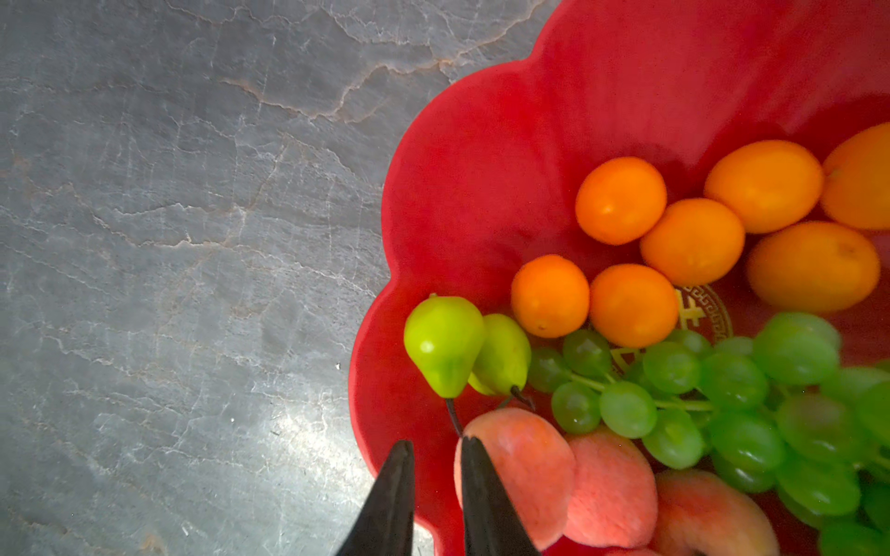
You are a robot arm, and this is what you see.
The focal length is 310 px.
To centre the orange at pixel [767, 178] in the photo, should the orange at pixel [767, 178] be slid right or left, as seen from the camera? Answer in JSON. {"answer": "left"}
To approach the orange at pixel [767, 178] from its side facing away from the gripper, should you come in from the left or right, in the camera's view? Answer in JSON. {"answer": "right"}
